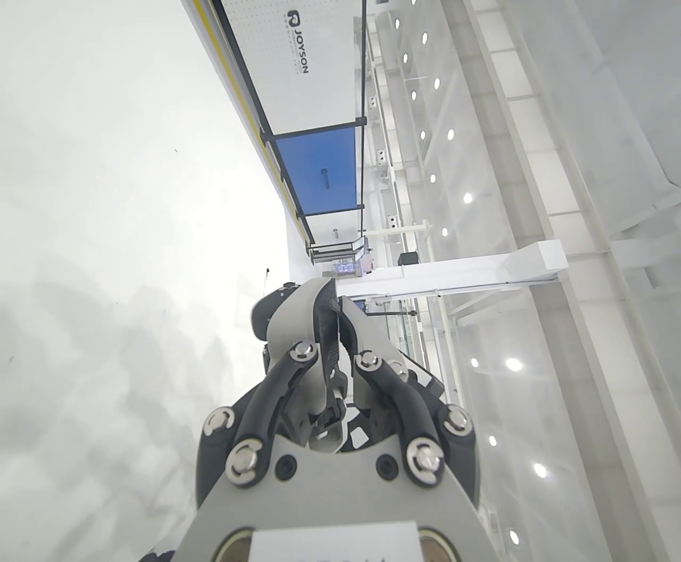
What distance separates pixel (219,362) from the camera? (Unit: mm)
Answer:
Maybe 331mm.
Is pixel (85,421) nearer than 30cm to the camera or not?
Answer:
yes
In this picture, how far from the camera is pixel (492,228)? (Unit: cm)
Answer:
Somewhere near 314.4cm.
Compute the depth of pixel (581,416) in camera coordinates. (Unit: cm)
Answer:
The depth is 220.6cm.
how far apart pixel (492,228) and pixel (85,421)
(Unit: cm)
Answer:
I'd say 386.1cm.
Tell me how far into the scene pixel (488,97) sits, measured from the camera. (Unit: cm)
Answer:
Estimated at 313.8cm.
